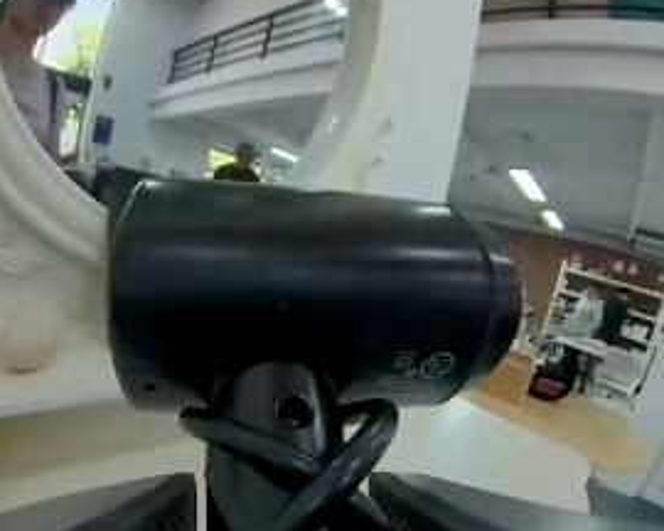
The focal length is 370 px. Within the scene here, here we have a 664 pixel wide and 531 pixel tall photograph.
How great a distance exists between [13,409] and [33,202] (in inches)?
6.28

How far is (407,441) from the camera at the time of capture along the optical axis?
43.0 cm

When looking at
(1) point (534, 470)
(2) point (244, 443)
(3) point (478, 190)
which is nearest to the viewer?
(2) point (244, 443)

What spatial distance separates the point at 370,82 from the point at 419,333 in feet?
1.569

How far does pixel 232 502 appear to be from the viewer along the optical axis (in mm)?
85

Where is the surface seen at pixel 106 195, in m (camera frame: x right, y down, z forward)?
(-0.189, -0.063, 0.278)

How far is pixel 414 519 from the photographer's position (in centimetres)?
8.6

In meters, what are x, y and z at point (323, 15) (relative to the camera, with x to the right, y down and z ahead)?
(-0.004, -0.339, 0.459)

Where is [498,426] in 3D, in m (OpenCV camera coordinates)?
(0.264, 0.245, 0.533)

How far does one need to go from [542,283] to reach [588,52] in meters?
3.463

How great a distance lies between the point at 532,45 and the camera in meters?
2.627

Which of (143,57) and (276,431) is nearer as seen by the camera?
(276,431)

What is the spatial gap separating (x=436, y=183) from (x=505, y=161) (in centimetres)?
416.8

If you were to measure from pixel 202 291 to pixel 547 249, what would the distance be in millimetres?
5950

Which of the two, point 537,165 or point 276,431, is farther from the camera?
point 537,165

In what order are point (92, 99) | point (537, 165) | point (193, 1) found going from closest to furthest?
point (92, 99) < point (193, 1) < point (537, 165)

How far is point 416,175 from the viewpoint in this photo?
2.303 feet

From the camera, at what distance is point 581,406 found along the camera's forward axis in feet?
2.945

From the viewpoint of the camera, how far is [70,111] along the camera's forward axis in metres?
0.257

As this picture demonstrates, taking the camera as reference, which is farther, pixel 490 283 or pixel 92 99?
pixel 92 99

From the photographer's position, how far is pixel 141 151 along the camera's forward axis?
0.314 meters

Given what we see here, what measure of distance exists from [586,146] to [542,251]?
6.935 ft

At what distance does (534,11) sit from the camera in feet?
8.927
